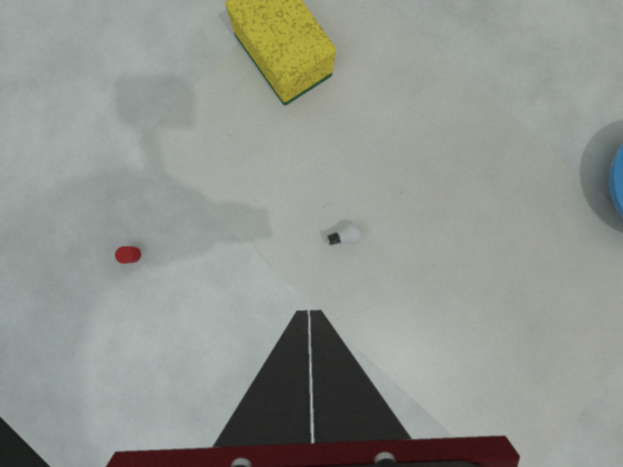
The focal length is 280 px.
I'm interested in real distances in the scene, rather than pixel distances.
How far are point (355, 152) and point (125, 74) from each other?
0.245 meters

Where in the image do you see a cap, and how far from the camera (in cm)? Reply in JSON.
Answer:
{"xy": [128, 254], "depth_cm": 25.3}

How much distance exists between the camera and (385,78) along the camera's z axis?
287 mm

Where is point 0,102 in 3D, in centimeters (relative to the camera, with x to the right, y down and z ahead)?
(-30.7, -12.9, 27.3)

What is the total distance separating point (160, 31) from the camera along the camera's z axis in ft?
0.930

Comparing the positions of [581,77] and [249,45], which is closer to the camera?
[249,45]

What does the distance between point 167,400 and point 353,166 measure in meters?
0.285

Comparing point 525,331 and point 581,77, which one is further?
point 581,77

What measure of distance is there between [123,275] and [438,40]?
39.9 centimetres

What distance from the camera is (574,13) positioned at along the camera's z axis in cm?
29.9

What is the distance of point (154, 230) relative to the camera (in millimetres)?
269

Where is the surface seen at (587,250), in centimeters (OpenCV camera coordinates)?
(27.9, 1.7, 28.0)

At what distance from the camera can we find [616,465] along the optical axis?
26.7 centimetres

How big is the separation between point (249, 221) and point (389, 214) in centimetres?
13.9

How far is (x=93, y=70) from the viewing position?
27.8cm

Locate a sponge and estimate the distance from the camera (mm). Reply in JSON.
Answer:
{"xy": [283, 44], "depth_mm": 246}

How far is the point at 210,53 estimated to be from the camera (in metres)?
0.283

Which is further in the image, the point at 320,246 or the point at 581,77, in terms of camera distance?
the point at 581,77

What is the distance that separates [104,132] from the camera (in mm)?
274
